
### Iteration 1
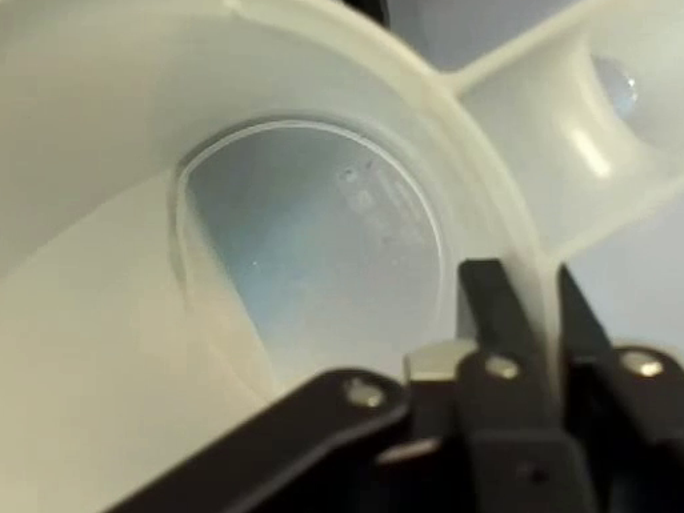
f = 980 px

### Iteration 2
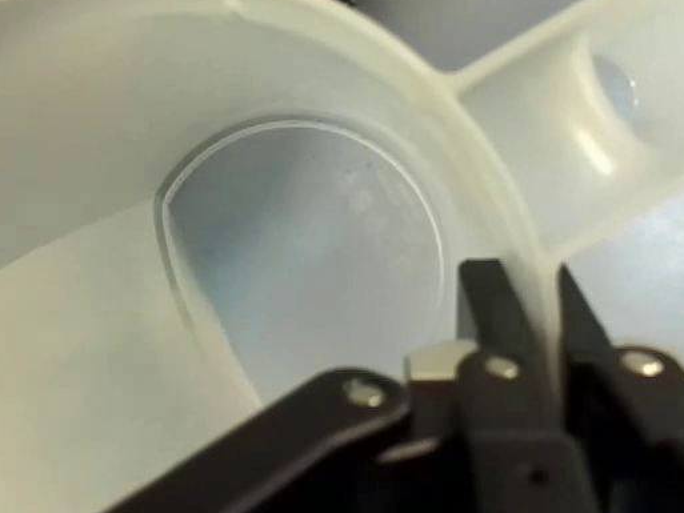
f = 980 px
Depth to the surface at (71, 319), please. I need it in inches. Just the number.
8
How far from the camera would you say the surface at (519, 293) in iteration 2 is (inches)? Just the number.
6
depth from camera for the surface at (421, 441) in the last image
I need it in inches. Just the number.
5
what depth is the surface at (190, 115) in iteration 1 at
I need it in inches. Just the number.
8
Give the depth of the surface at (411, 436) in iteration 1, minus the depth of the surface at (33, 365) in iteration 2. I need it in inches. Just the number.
-3
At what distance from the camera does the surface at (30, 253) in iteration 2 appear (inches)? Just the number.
8
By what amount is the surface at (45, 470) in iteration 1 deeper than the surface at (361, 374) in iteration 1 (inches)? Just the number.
4
